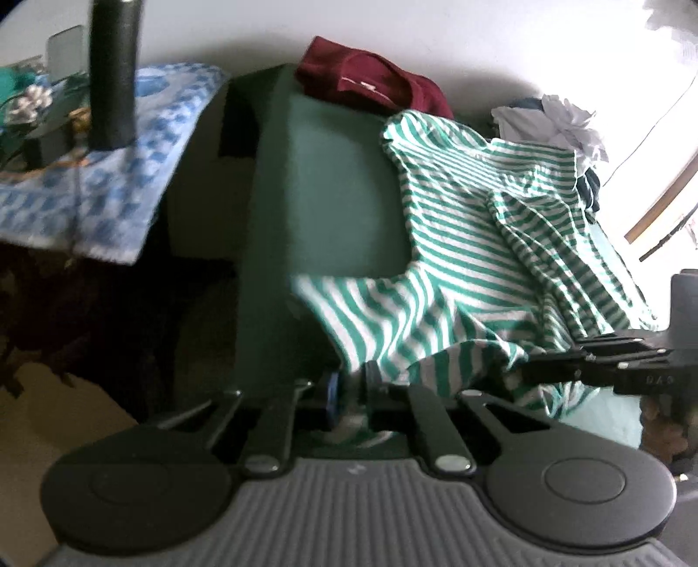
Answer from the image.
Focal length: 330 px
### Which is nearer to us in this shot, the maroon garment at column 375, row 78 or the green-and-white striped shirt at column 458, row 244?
the green-and-white striped shirt

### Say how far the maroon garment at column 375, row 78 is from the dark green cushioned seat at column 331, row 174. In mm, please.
about 271 mm

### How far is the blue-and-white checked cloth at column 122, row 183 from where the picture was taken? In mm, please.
about 237 mm

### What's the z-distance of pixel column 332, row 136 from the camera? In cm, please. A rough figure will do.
about 38 cm

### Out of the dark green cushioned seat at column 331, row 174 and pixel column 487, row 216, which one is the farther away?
pixel column 487, row 216

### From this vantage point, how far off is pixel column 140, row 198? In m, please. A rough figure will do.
about 0.24 m

